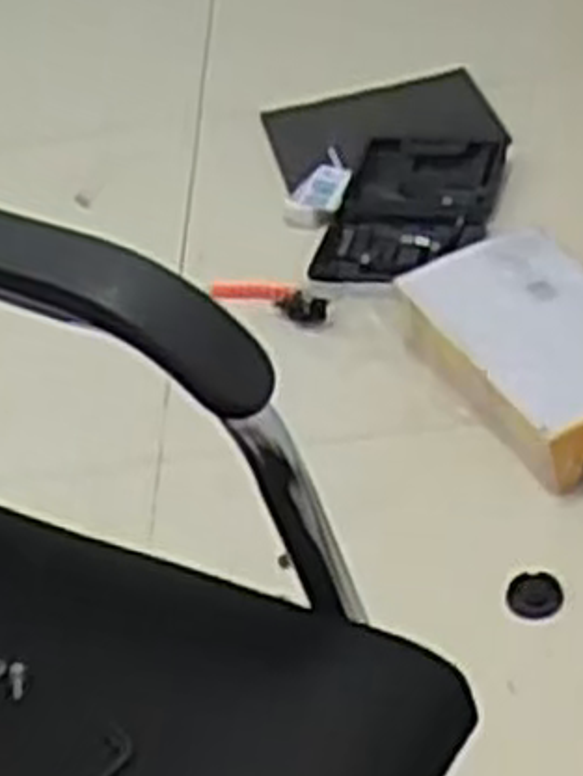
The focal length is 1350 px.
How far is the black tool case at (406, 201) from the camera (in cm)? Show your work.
Edges: (308, 278), (506, 144)
Actual span: about 32.4 cm
Span in pixels = sqrt((506 - 308)^2 + (278 - 144)^2) = 239 px
Depth = focal length * actual span / span in pixels = 1350 * 32.4 / 239 = 183.0 cm
